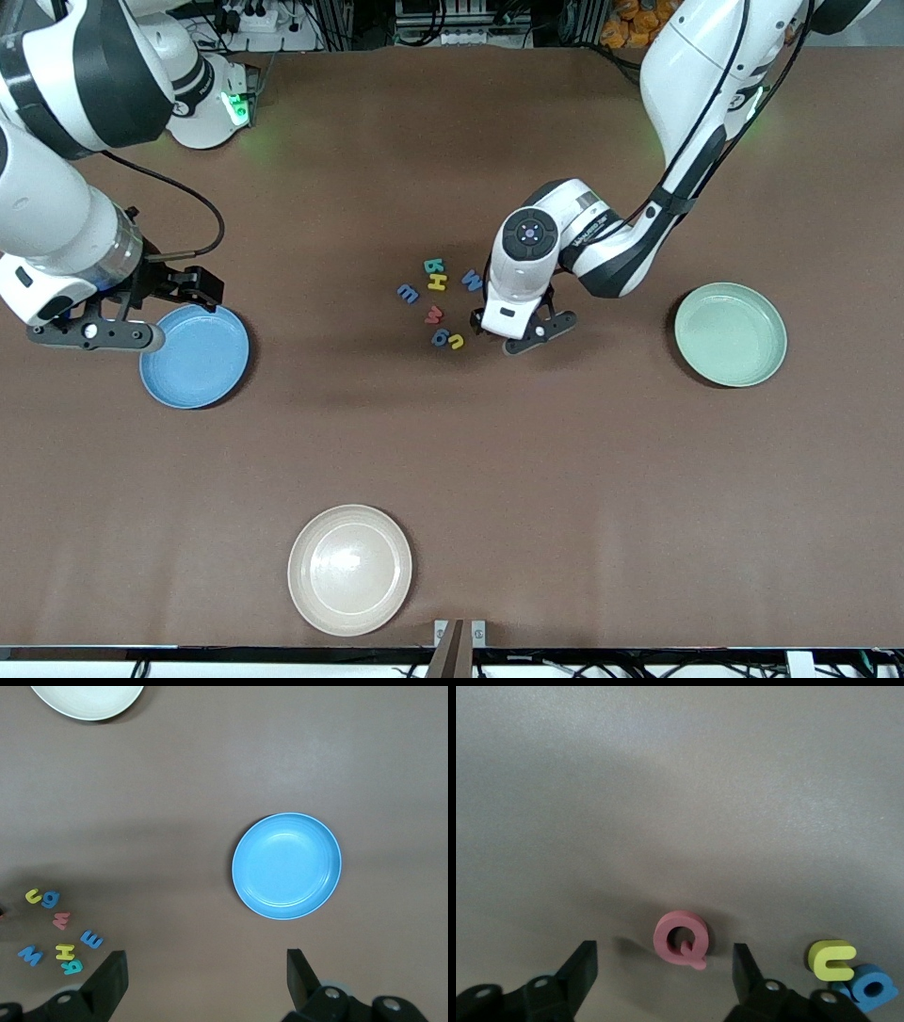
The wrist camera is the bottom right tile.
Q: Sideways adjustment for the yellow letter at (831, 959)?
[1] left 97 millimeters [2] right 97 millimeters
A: 2
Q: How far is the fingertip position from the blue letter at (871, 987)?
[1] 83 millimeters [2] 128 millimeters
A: 2
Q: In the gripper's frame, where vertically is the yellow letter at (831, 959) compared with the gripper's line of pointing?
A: up 4 millimeters
